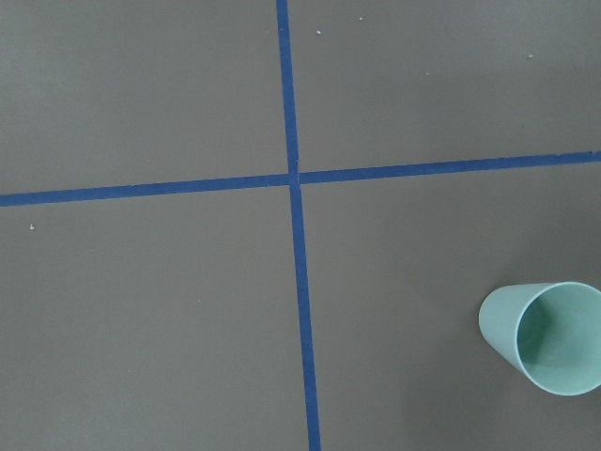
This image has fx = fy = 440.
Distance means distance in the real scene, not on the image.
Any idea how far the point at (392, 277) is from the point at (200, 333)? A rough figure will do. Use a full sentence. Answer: From the point at (392, 277) to the point at (200, 333) it is 17 cm.
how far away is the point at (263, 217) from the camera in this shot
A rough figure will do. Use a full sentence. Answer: Along the camera's viewing axis, the point at (263, 217) is 37 cm out.
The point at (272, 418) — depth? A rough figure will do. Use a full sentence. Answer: From the look of it, the point at (272, 418) is 37 cm from the camera.
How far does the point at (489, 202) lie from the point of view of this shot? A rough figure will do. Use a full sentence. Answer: The point at (489, 202) is at a depth of 38 cm.
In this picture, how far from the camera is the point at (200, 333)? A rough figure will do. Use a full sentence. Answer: The depth of the point at (200, 333) is 37 cm.
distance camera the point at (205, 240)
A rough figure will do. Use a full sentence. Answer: From the look of it, the point at (205, 240) is 37 cm from the camera.
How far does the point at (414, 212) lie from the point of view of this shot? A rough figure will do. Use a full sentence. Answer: The camera is separated from the point at (414, 212) by 38 cm.
